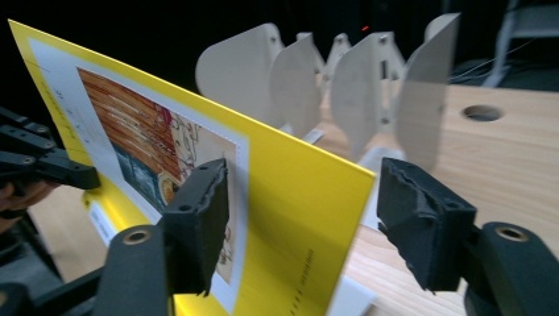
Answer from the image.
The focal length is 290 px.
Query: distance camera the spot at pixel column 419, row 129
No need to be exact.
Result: 10 inches
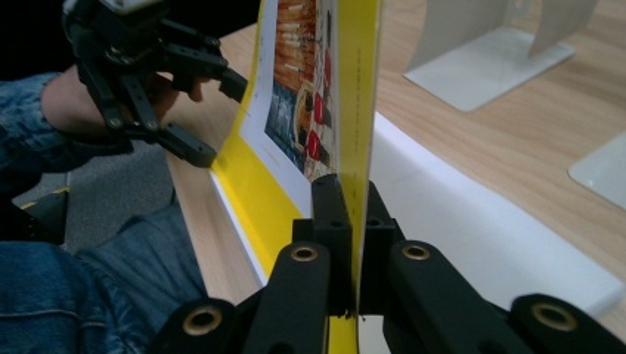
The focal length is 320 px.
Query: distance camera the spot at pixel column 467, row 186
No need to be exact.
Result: 9 inches
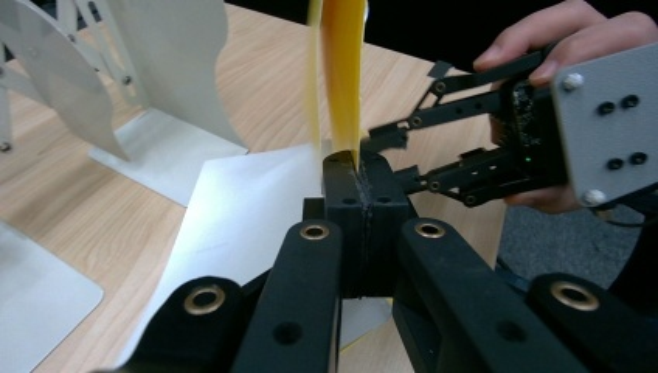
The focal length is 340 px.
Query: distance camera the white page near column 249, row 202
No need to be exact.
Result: 12 inches
